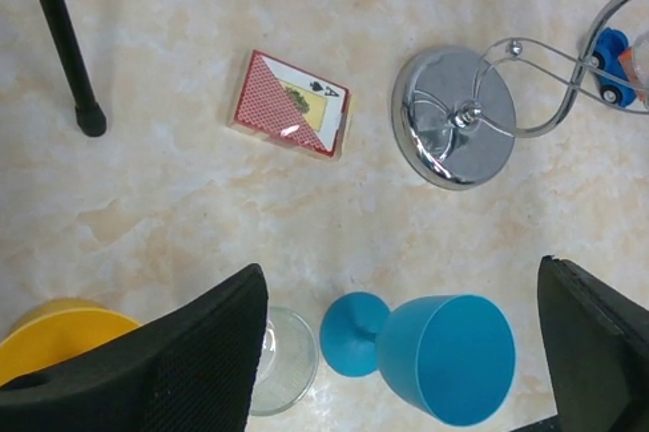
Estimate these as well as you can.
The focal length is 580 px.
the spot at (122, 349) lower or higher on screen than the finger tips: Lower
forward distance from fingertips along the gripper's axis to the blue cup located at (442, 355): 3.8 in
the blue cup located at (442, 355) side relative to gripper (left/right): Right
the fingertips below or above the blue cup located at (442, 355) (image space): Above
